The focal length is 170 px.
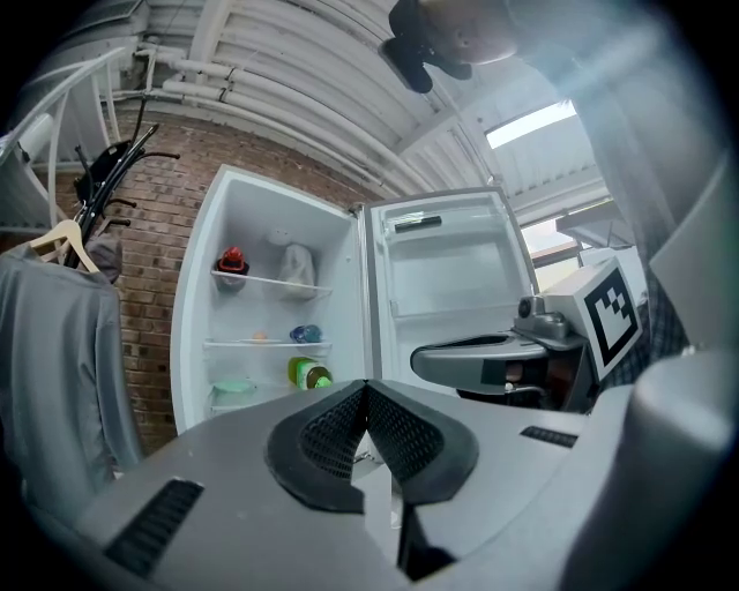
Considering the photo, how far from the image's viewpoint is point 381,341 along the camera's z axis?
1.461ft

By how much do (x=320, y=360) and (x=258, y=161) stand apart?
1.364m

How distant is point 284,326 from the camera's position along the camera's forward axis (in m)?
0.758

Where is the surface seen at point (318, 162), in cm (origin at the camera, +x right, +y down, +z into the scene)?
(-43.1, -117.6, 130.3)

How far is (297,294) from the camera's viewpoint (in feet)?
2.326

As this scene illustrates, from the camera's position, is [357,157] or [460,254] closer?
[460,254]

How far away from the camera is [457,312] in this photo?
408 mm

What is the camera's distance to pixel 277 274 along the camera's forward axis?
2.554 ft

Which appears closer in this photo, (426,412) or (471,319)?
(426,412)

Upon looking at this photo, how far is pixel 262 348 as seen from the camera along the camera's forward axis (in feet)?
2.199

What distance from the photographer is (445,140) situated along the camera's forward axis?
1401mm

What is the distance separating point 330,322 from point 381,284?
274mm

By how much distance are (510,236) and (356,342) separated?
0.550 metres

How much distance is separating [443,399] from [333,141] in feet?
5.477

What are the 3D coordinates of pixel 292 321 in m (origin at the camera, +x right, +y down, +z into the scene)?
(-0.351, 0.132, 0.786)

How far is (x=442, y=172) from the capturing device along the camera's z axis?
1832mm

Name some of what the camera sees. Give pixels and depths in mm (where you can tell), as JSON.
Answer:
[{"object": "egg", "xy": [260, 337]}, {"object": "fridge", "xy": [267, 304], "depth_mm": 727}]

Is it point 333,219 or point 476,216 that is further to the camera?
point 333,219
